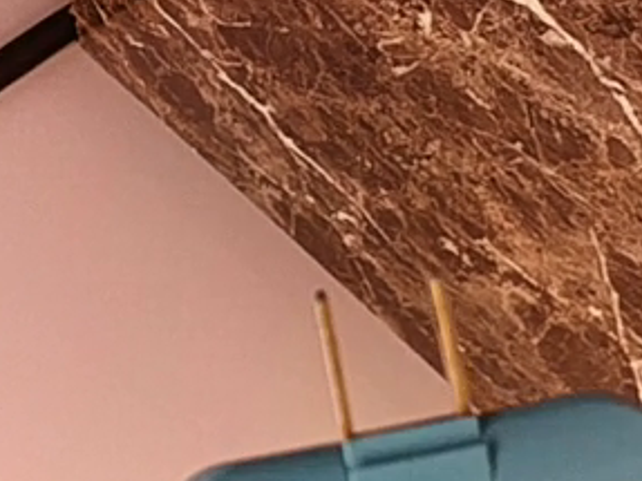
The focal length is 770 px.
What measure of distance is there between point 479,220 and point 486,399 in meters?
0.201

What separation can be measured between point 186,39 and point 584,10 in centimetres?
35.6

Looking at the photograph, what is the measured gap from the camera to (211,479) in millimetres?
77

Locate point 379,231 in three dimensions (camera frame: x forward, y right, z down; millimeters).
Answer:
(542, 41, -6)

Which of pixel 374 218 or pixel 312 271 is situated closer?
pixel 374 218

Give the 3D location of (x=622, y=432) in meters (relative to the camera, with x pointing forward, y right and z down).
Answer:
(0.074, 0.031, 0.020)

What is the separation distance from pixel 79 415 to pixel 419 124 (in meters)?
0.391

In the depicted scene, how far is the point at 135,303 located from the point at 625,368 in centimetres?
42.8

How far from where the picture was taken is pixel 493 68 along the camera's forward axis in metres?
0.353

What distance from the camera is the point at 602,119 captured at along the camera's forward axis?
321 millimetres

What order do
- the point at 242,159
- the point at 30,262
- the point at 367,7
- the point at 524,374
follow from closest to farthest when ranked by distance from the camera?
the point at 367,7 < the point at 524,374 < the point at 242,159 < the point at 30,262

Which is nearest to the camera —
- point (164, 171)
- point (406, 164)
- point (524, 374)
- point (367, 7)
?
point (367, 7)

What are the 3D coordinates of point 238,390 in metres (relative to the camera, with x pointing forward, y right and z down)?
(0.641, -0.071, 0.127)

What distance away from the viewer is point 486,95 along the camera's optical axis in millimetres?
370

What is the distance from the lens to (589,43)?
0.981 feet

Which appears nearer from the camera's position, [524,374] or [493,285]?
[493,285]

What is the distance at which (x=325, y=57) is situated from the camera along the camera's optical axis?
0.454m

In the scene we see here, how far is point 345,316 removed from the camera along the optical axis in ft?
2.210

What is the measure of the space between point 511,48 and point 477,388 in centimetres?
32.1

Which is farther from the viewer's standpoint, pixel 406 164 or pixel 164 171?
pixel 164 171

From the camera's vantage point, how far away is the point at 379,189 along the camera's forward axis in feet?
1.659

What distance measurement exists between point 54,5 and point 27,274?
0.313 metres

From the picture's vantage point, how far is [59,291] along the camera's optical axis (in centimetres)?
67.6
